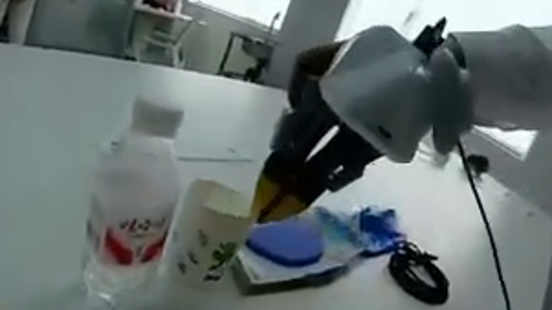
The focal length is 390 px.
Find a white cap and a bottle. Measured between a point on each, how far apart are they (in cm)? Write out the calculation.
White cap: pixel (154, 118), depth ≈ 23.0 cm
Bottle: pixel (138, 180), depth ≈ 23.8 cm
Difference in the image plane ≈ 4.0 cm
Depth difference = 23.8 - 23.0 = 0.8 cm
Total distance = sqrt(difference in the image plane^2 + depth difference^2) = sqrt(4.0^2 + 0.8^2) = 4.1 cm
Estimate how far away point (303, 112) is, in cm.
27.5
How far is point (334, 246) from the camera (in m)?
0.486
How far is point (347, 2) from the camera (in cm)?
291.8
